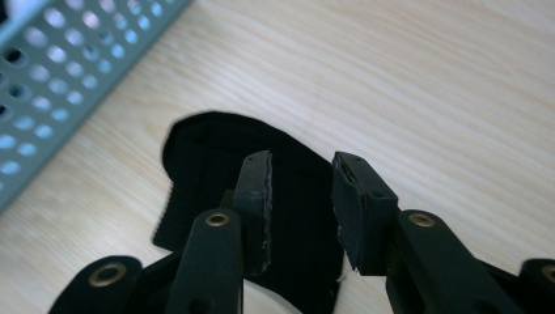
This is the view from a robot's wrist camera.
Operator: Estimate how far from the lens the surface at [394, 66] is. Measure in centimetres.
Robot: 22.3 cm.
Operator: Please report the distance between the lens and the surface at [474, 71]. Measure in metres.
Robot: 0.219 m.
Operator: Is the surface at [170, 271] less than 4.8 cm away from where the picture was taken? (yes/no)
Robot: No.
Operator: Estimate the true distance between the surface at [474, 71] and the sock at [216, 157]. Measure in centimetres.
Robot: 20.8 cm.
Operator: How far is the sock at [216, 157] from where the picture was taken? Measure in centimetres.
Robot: 20.4 cm.
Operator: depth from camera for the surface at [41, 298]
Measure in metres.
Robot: 0.181 m.
